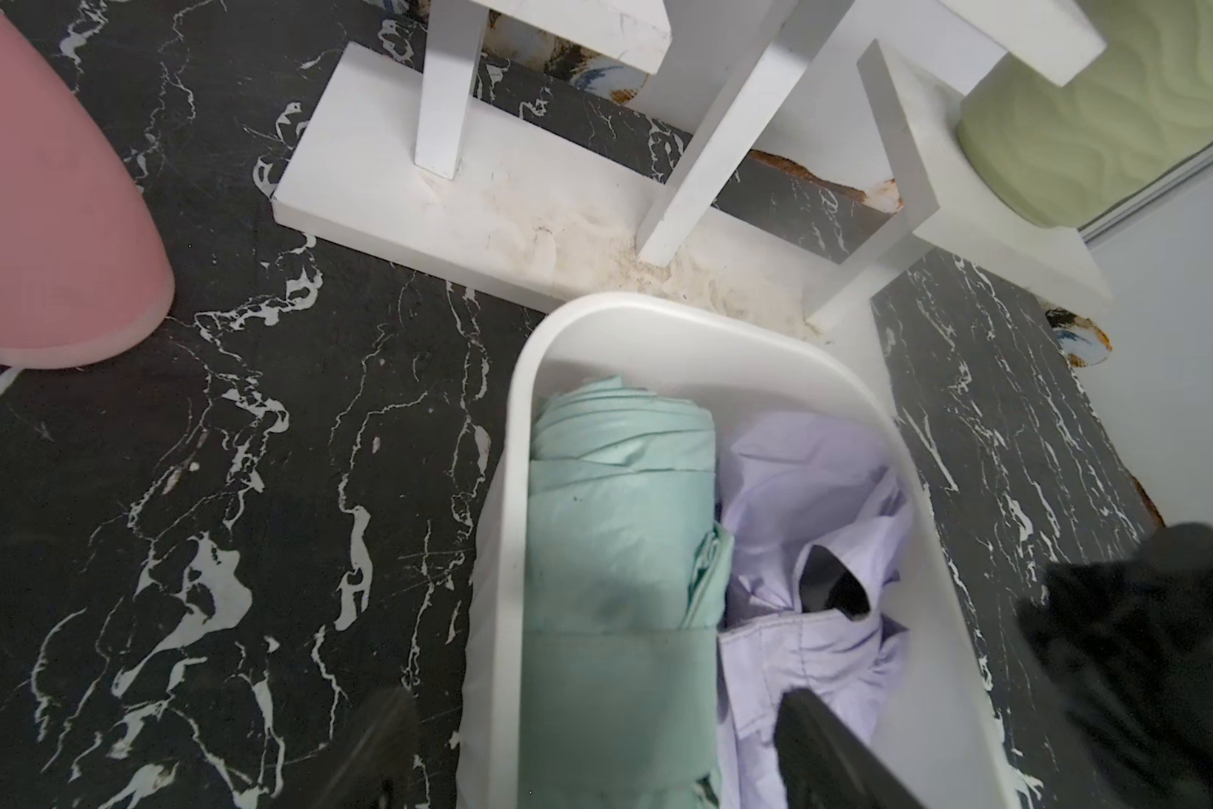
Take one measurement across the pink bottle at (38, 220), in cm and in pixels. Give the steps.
Actual size ≈ 10.8 cm
Opposite edges: (38, 55), (38, 367)
Size in the image = 367 - 55 = 312 px
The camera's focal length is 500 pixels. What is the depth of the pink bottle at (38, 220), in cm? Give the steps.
Depth = focal length * actual size / size in the image = 500 * 10.8 / 312 = 17.3 cm
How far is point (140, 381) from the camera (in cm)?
22.1
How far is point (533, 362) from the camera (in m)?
0.142
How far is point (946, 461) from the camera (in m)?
0.437
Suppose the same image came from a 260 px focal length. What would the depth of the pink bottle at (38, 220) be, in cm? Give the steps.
Depth = focal length * actual size / size in the image = 260 * 10.8 / 312 = 9.0 cm
